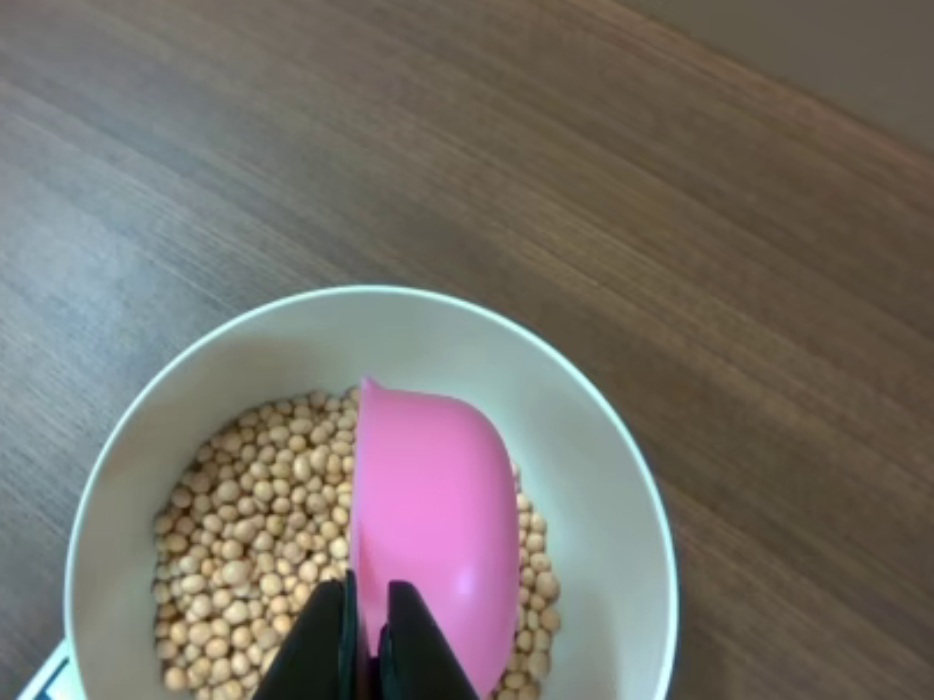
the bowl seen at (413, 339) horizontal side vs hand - Right
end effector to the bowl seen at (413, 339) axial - 160 millimeters
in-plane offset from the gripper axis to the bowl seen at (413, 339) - Right: 14 millimeters; down: 34 millimeters
